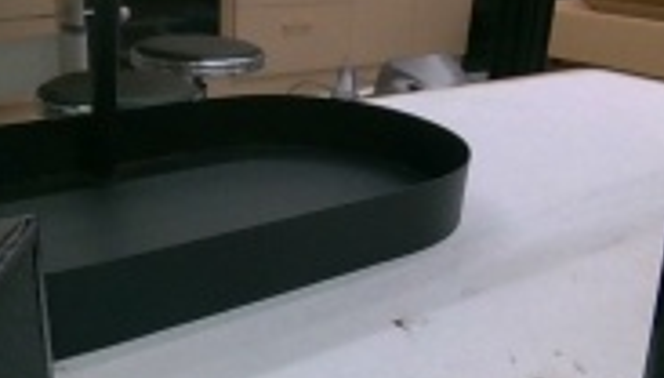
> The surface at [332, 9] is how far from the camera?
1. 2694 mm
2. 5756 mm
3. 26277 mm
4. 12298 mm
1
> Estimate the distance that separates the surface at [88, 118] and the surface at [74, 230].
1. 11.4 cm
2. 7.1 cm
2
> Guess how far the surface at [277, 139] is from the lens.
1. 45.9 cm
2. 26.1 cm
1
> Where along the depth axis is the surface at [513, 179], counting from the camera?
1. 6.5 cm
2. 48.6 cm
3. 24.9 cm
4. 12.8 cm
2
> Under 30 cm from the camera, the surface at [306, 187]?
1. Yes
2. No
2
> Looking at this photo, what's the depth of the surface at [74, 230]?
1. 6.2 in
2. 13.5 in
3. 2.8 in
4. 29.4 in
2
